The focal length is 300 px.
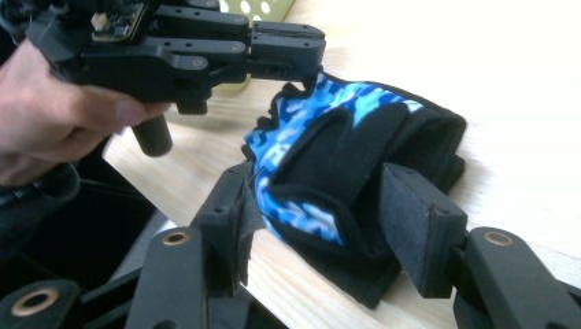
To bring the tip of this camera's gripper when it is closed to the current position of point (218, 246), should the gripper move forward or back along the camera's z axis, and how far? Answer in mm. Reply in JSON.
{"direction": "back", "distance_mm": 41}

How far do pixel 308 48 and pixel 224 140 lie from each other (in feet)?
0.391

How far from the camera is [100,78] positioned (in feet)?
0.470

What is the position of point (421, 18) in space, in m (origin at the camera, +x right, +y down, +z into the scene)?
(0.076, -0.084, 0.169)

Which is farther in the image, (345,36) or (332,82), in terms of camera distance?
(345,36)

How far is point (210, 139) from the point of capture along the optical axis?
0.260 metres

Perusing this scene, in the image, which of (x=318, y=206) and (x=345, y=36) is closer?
(x=318, y=206)

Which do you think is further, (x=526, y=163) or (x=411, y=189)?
(x=526, y=163)

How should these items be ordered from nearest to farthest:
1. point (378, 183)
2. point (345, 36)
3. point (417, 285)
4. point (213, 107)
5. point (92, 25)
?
point (417, 285) → point (378, 183) → point (92, 25) → point (345, 36) → point (213, 107)

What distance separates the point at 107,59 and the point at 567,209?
189 mm

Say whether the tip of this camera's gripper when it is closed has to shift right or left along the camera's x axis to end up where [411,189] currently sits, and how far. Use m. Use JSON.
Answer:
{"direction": "right", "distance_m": 0.024}

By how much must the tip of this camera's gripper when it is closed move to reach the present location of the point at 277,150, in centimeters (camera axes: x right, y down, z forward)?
(-1.5, -1.6, 3.9)

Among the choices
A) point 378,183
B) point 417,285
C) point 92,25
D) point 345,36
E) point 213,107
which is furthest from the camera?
point 213,107

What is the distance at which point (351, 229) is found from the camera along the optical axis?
9.9 centimetres

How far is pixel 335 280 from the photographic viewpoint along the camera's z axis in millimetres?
126

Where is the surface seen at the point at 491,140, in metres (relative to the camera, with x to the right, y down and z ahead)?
(0.081, -0.010, 0.119)

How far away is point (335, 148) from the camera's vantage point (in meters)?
0.135

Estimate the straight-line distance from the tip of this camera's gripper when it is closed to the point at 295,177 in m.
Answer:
0.028

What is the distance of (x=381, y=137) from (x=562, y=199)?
0.204ft

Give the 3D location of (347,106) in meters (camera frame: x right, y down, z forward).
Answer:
(0.027, -0.028, 0.141)

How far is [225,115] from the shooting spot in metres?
0.261

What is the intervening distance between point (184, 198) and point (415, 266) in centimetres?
20.5

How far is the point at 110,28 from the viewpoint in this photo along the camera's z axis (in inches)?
5.65

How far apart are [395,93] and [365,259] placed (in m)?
0.073

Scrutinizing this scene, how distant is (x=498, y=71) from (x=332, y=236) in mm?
103

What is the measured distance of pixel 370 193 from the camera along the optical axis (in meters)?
0.107

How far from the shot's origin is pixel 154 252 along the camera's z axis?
0.063 meters
